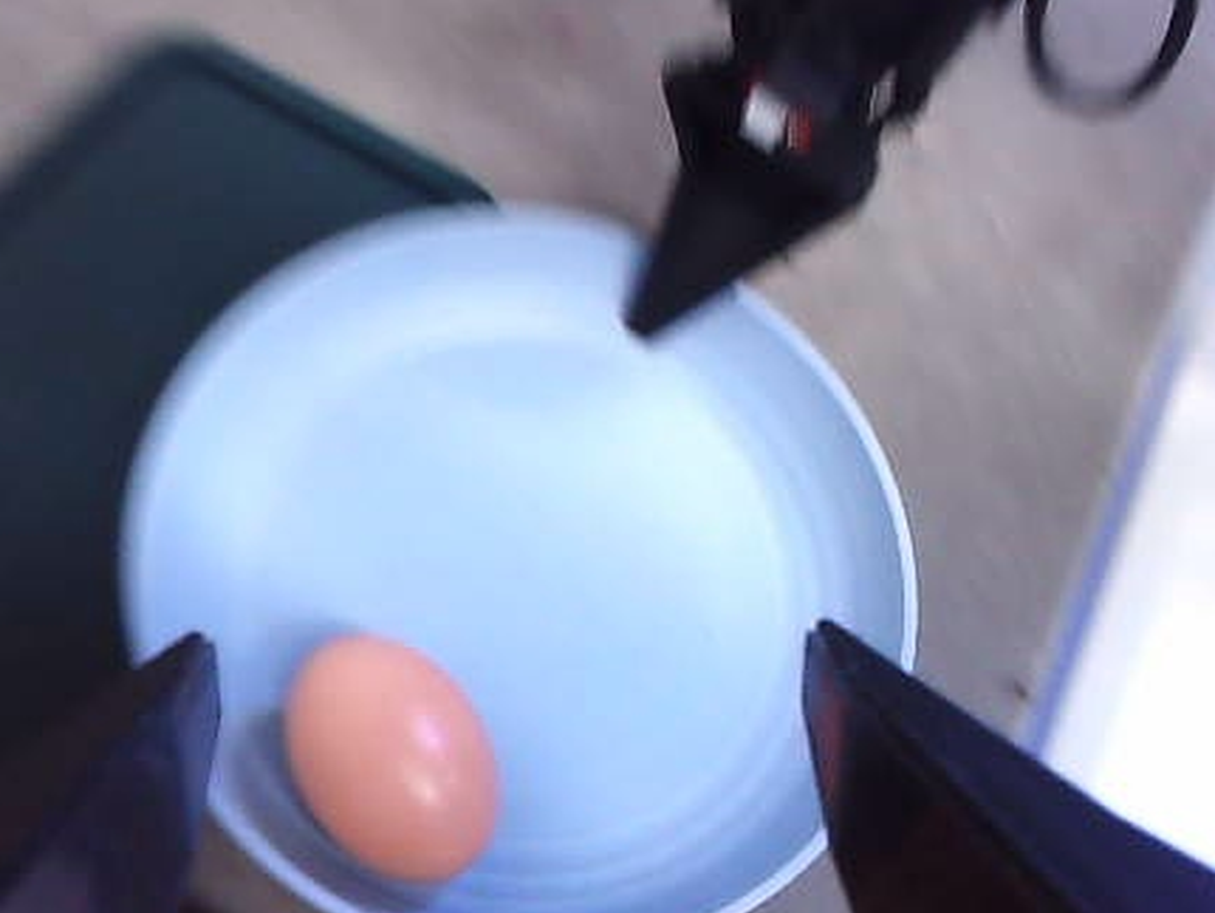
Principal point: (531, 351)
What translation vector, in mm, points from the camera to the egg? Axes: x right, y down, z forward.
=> (-32, 93, 296)
